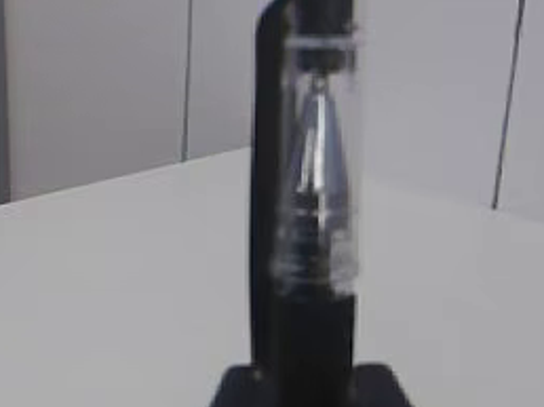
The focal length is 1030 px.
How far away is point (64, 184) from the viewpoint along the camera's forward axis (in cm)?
143.7

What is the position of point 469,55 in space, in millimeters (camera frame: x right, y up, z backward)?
(178, 134, -928)

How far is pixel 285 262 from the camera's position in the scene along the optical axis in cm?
11.0

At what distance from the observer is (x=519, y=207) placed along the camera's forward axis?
0.930 metres

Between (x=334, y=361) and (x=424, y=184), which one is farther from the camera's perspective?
(x=424, y=184)

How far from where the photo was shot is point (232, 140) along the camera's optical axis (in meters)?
1.179

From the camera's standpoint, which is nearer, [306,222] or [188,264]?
[306,222]

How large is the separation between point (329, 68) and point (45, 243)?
0.741 meters

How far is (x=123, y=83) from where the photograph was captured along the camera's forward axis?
1303 millimetres

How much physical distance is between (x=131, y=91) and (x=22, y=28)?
0.236 metres

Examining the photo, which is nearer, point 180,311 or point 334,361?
point 334,361

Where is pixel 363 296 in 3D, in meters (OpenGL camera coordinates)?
(0.067, -0.068, -0.755)

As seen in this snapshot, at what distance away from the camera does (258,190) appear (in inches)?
4.44

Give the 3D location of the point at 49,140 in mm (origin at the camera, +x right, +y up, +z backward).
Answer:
(-307, 88, -1442)

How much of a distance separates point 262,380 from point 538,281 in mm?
721

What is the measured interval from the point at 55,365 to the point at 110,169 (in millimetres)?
744

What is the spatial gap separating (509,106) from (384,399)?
83.6 centimetres

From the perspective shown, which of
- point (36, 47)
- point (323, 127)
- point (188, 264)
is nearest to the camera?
point (323, 127)

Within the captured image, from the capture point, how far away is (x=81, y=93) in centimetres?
136.9

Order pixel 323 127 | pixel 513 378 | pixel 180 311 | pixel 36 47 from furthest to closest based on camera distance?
pixel 36 47 > pixel 180 311 > pixel 513 378 > pixel 323 127

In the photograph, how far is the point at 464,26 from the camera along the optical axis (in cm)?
92.2

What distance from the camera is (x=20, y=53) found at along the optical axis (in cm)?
144.5
